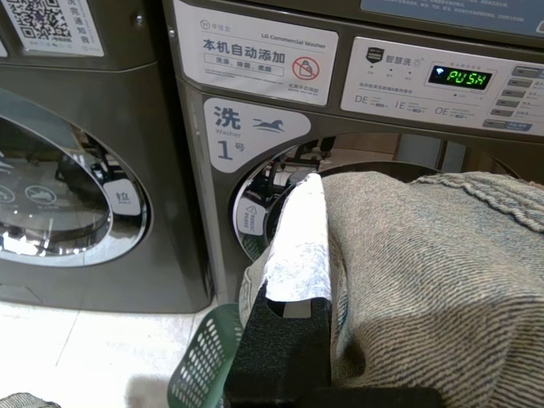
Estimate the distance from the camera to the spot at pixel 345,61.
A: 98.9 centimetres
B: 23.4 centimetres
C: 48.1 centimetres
C
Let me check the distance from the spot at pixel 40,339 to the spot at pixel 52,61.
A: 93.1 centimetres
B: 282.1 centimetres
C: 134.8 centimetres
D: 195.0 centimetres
A
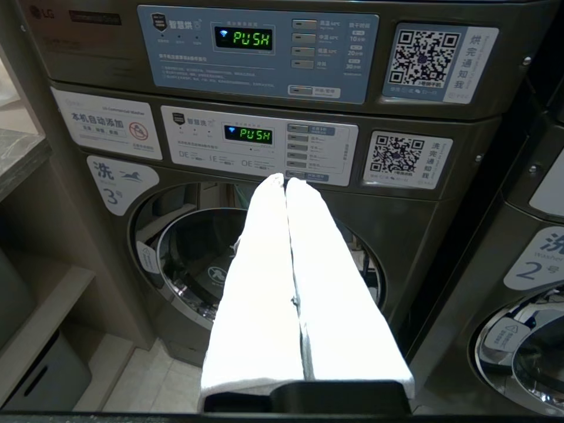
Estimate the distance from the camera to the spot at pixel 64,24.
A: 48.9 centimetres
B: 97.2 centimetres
A
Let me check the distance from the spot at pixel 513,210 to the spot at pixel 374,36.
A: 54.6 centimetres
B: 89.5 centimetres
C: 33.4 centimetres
C
